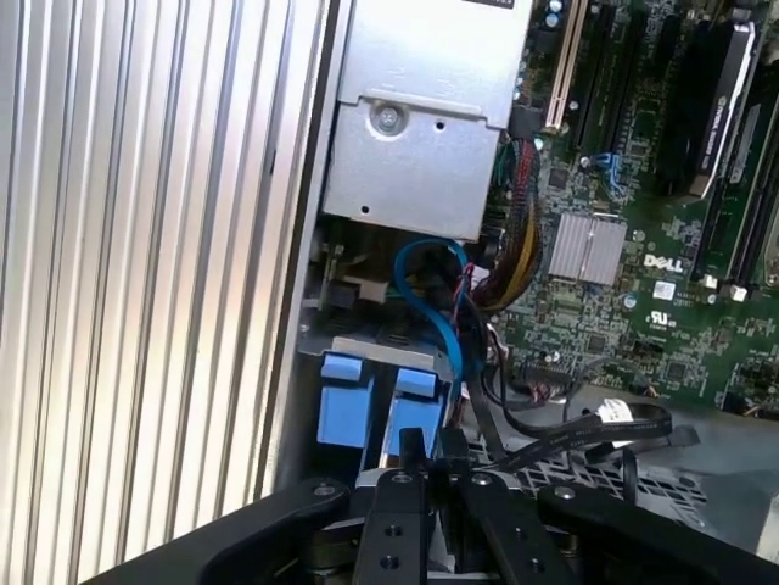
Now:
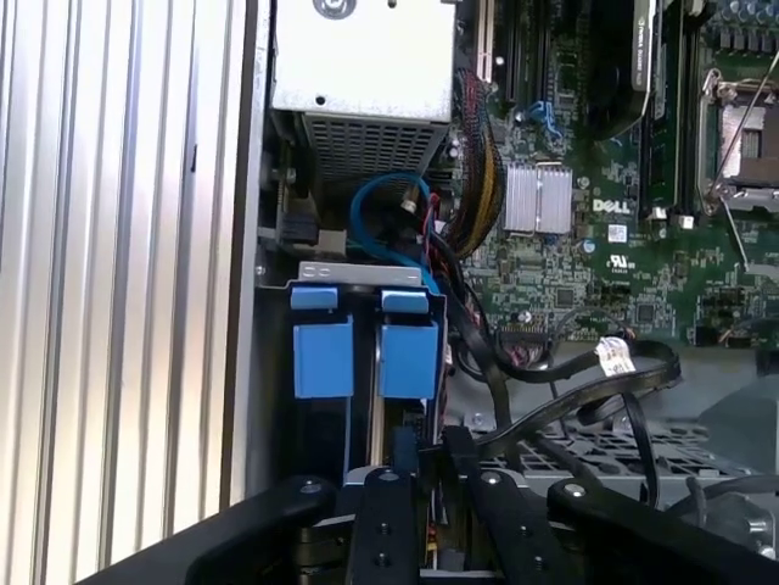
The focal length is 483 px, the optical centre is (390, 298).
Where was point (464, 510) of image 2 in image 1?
on the gripper
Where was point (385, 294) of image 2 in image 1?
[401, 371]
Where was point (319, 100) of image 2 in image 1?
[364, 209]
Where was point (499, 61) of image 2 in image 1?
[573, 106]
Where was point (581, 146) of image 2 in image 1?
[644, 199]
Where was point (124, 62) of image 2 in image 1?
[220, 67]
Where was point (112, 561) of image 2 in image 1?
[179, 487]
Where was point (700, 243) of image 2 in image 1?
[752, 312]
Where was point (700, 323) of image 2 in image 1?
[732, 389]
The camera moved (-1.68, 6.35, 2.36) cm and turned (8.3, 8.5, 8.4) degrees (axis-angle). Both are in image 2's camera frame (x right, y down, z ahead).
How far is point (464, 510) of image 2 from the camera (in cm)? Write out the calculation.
Match in image 1: it moves with the camera, so can't triangulate
Estimated depth ≈ 11.1 cm
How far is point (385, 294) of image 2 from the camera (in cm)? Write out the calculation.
Match in image 1: (401, 371)
Lens distortion: small
Without the rotation = (401, 371) rotated by (-8.3, -8.5, -8.4) degrees = (345, 448)
Shift in y = 448 - 294 = 154 px
Pixels from centre = 448 - 298 = 150 px
Depth = (focal length × move down - pixels from centre × move ahead) / shift = (483 × 6.35 - 150 × 2.36) / 154 = (3067.05 - 354) / 154 = 2713.05 / 154 = 17.6 cm
